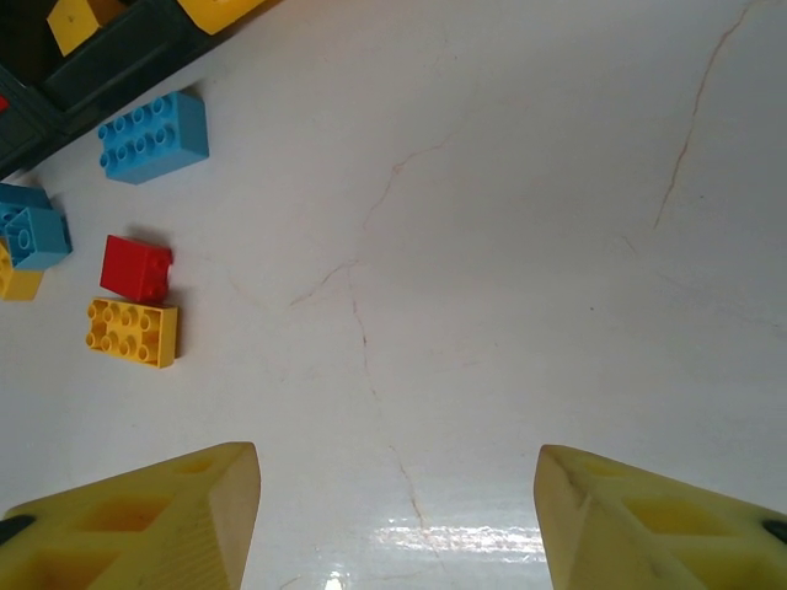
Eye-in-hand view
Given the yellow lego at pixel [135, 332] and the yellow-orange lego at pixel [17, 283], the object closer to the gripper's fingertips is the yellow lego.
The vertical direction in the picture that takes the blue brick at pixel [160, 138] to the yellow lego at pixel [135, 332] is down.
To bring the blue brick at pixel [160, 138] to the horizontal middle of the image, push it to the right.
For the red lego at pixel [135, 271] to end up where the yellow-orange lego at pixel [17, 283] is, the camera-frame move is 114 millimeters left, 5 millimeters down and 61 millimeters forward.
